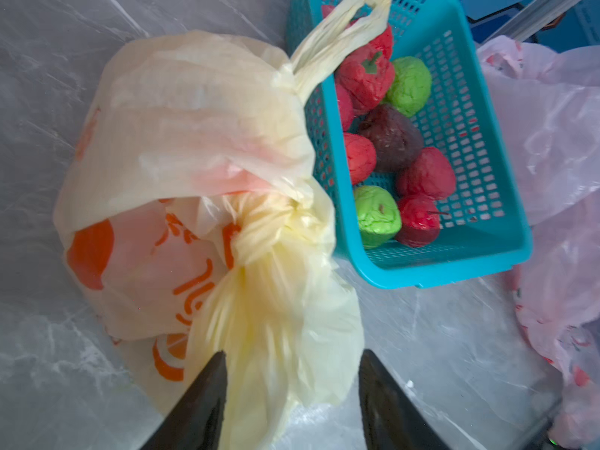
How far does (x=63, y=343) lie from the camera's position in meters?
0.17

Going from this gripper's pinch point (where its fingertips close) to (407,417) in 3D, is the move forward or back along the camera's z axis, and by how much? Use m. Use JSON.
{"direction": "back", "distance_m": 0.031}

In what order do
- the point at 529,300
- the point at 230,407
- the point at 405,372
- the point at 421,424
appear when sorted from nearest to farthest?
the point at 421,424
the point at 230,407
the point at 405,372
the point at 529,300

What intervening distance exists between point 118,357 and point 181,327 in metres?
0.11

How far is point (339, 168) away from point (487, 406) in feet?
1.27

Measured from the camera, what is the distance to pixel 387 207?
25.9cm

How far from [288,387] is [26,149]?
0.814 ft

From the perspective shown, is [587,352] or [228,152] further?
[587,352]

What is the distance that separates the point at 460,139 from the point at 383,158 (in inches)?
5.04

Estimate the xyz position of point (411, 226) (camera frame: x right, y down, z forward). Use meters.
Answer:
(0.129, 0.001, 0.295)

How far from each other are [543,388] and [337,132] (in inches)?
20.96

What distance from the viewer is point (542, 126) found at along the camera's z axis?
31.5cm

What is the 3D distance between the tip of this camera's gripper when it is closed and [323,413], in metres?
0.19

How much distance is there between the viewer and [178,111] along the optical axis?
0.11 m

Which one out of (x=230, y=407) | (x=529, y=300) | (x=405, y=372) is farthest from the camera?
(x=529, y=300)

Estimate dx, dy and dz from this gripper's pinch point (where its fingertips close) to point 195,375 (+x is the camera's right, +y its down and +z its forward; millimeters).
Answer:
(-43, 11, 11)

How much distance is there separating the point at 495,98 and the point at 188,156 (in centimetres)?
41.6

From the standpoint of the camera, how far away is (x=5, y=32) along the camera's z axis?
0.20 meters

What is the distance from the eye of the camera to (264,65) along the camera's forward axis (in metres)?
0.13

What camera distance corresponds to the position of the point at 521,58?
444 millimetres

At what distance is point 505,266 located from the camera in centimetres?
25.4

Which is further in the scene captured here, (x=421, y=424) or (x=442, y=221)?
(x=442, y=221)

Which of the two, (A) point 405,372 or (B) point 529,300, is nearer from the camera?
(A) point 405,372

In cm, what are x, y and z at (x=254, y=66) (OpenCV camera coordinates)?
(-2.3, -7.4, 12.3)

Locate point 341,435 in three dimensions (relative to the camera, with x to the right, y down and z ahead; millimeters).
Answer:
(40, 192, 250)

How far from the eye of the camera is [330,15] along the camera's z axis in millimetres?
164

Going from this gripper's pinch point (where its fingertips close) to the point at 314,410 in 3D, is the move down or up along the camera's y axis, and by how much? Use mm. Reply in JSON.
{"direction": "down", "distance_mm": 116}
